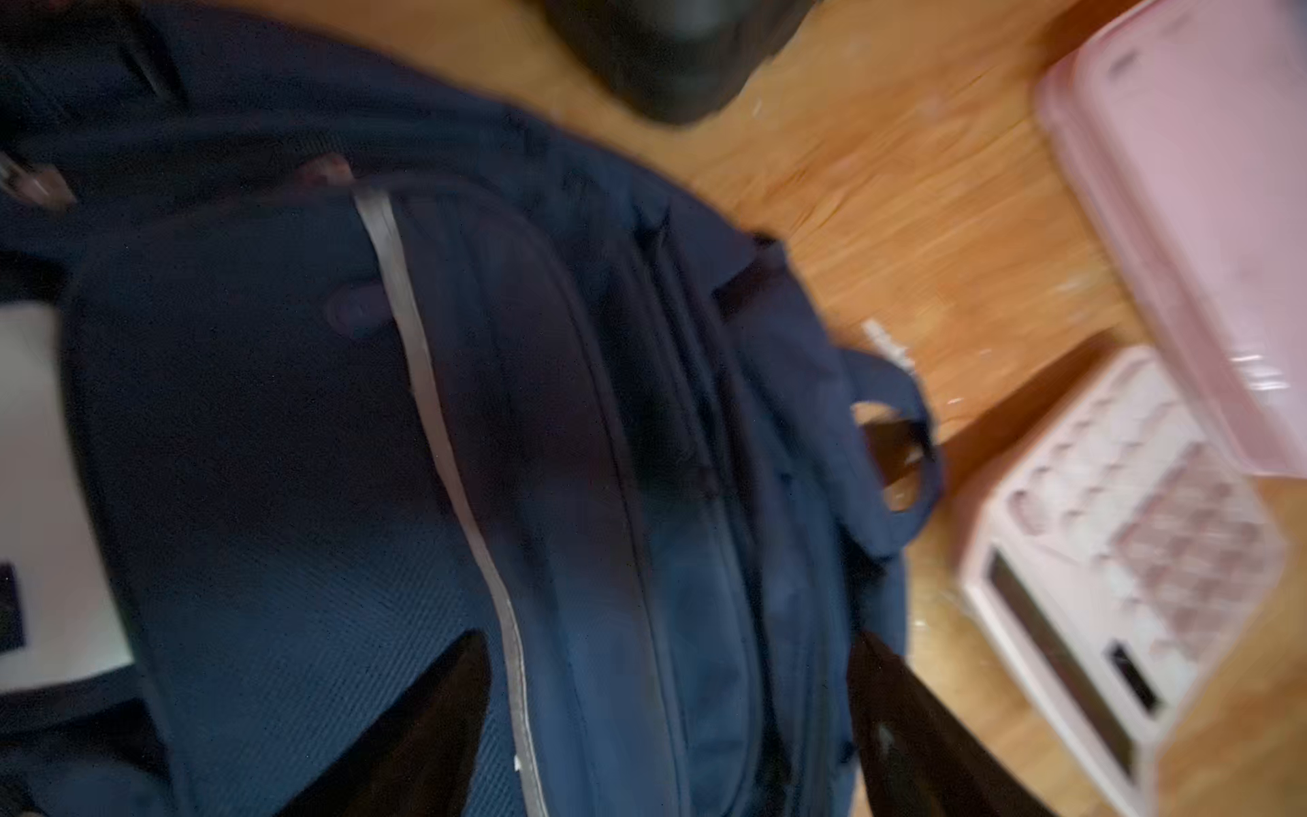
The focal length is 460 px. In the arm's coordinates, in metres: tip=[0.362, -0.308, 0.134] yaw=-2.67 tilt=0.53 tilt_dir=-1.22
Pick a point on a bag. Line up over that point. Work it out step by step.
Bag: at (456, 395)
Going straight down, the gripper lands at: (648, 583)
Gap right in the image ≈ -0.057 m
Gap up in the image ≈ 0.054 m
Image right, in the arm's axes = (cos(yaw), sin(yaw)) = (cos(-2.67), sin(-2.67)) = (-0.891, -0.454)
Image up, in the arm's axes = (-sin(yaw), cos(yaw)) = (0.454, -0.891)
Move = gap right · image right + gap up · image up = -0.057 · (-0.891, -0.454) + 0.054 · (0.454, -0.891) = (0.075, -0.022) m
Target = tip + move = (0.362, -0.308) + (0.075, -0.022) = (0.437, -0.330) m
Length of the move = √(0.075² + (-0.022)²) = 0.078 m
Lined up already (within 0.02 m)? 0.078 ≥ 0.02, so no
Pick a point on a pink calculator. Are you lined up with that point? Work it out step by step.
Pink calculator: at (1123, 551)
Going straight down, the gripper lands at: (648, 583)
Gap right in the image ≈ 0.200 m
Gap up in the image ≈ -0.007 m, after correcting for the viewing angle (in raw pixels, the point is above the landing spot)
Image right, in the arm's axes = (cos(yaw), sin(yaw)) = (cos(-2.67), sin(-2.67)) = (-0.891, -0.454)
Image up, in the arm's axes = (-sin(yaw), cos(yaw)) = (0.454, -0.891)
Move = gap right · image right + gap up · image up = 0.200 · (-0.891, -0.454) + (-0.007) · (0.454, -0.891) = (-0.181, -0.085) m
Target = tip + move = (0.362, -0.308) + (-0.181, -0.085) = (0.181, -0.393) m
Length of the move = √((-0.181)² + (-0.085)²) = 0.200 m
Lined up (within 0.02 m)? 0.200 ≥ 0.02, so no
